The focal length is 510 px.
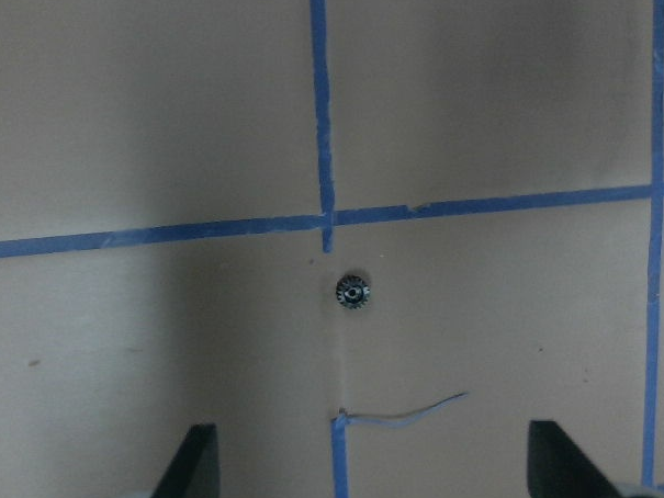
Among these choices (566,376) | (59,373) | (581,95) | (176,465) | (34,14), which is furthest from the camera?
(566,376)

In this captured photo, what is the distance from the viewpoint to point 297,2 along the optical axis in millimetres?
318

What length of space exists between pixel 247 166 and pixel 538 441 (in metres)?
0.24

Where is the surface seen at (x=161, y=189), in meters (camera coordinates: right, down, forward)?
(-0.107, -0.038, 0.319)

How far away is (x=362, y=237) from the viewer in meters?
0.34

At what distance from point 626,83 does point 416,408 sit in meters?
0.28

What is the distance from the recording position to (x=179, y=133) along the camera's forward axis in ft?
1.04

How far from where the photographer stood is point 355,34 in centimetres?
32.6

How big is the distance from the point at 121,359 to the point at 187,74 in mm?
186

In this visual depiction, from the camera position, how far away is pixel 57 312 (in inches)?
12.55

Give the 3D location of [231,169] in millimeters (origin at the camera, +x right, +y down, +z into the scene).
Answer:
(-64, -51, 324)

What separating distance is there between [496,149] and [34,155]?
296 millimetres

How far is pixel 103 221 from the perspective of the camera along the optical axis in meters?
0.32

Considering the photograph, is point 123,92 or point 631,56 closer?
point 123,92

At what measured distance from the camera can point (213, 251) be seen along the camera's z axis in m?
0.33

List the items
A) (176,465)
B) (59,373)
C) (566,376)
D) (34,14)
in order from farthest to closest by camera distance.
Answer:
(566,376) > (59,373) > (34,14) > (176,465)

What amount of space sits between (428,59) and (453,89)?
26 millimetres

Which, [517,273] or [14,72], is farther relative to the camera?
[517,273]

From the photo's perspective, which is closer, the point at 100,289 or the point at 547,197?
the point at 100,289

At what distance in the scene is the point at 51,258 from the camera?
1.031ft

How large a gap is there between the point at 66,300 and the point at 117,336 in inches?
1.52

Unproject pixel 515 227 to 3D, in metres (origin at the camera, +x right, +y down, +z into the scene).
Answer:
(0.130, -0.015, 0.360)

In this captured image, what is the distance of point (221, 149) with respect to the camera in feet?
1.06
